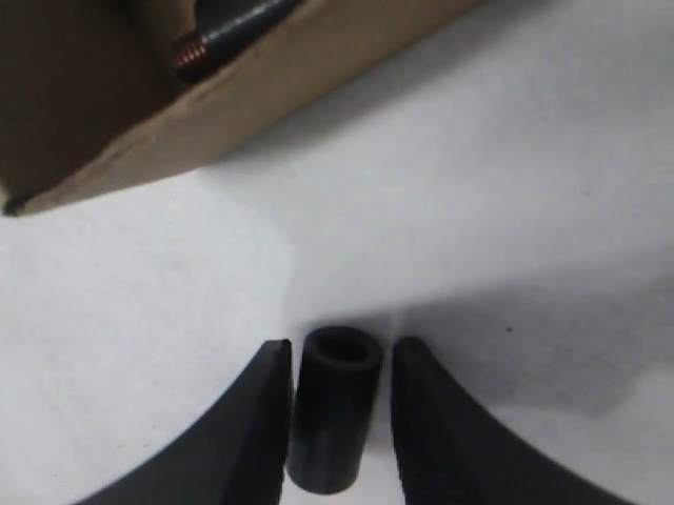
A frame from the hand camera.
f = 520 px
**Question:** Compare the depth of the spot at (155, 334) and the spot at (586, 63); which is closer to the camera?
**Answer:** Closer: the spot at (586, 63)

**Question:** Let me know the depth of the black sleeve @ (332, 416). (Unit: centimetres)
**Answer:** Roughly 10.8 cm.

**Question:** Please tell me the depth of the spot at (339, 91) as seen from the camera. (Unit: centimetres)
**Answer:** Maybe 11.3 cm.

**Question:** Relative to the camera, is the spot at (304, 73) nearer than the spot at (20, 319)?
**Answer:** Yes.

